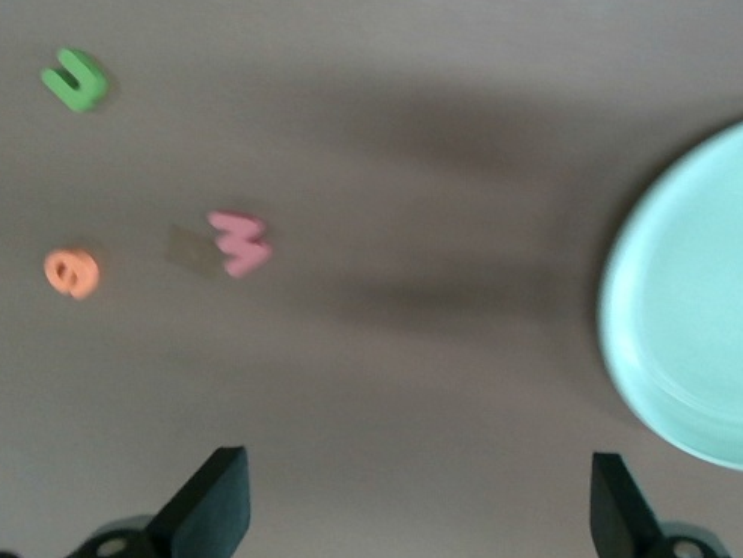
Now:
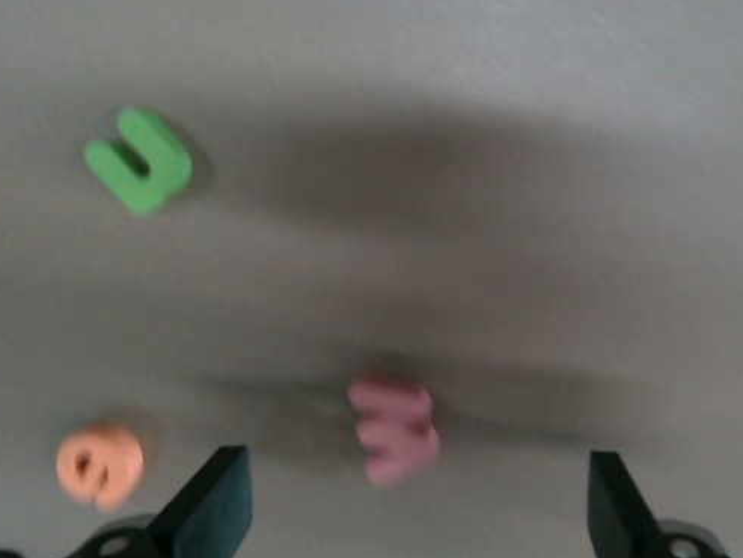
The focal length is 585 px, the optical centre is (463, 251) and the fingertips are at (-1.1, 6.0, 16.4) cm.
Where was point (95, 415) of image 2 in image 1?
[66, 241]
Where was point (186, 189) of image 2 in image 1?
[103, 96]
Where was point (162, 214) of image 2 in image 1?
[89, 111]
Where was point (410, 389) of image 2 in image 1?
[248, 218]
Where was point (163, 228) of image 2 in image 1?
[91, 119]
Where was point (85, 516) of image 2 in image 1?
[67, 304]
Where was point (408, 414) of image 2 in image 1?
[248, 233]
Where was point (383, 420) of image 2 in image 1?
[233, 236]
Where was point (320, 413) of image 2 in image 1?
[199, 235]
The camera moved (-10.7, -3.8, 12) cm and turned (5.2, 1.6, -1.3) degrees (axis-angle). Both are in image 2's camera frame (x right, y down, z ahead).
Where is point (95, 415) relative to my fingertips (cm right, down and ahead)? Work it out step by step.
Same point in image 1: (66, 241)
Lens distortion: small
With the camera's turn undone = (66, 241) rotated by (-5.2, -1.6, 1.3) degrees = (41, 285)
Parallax in y = 285 - 415 = -130 px
Pixels from centre = 285 - 251 = 34 px
Depth = (focal length · move down - pixels from centre · move ahead) / parallax = (585 · (-3.8) - 34 · 12) / (-130) = (-2223 - 408) / (-130) = -2631 / (-130) = 20.2 cm
Right of the camera ≈ -12.9 cm
Down from the camera ≈ 5.7 cm
From the fingertips = (right, down, depth) - fingertips = (-12.9, 5.7, 20.2) - (-1.1, 6.0, 16.4) = (-11.8, -0.3, 3.8) cm
Between the fingers? no
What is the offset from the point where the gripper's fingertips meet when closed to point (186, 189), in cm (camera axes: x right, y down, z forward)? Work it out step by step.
Same point in image 1: (103, 96)
Lens distortion: too large to triangulate
Estimated depth ≈ 17.8 cm
Right of the camera = (x - centre x) · depth / focal length = (186 - 463) · 17.8 / 585 = -8.4 cm
Down from the camera = (y - centre y) · depth / focal length = (189 - 251) · 17.8 / 585 = -1.9 cm
From the fingertips = (right, down, depth) - fingertips = (-8.4, -1.9, 17.8) - (-1.1, 6.0, 16.4) = (-7.3, -7.9, 1.4) cm
Between the fingers? no
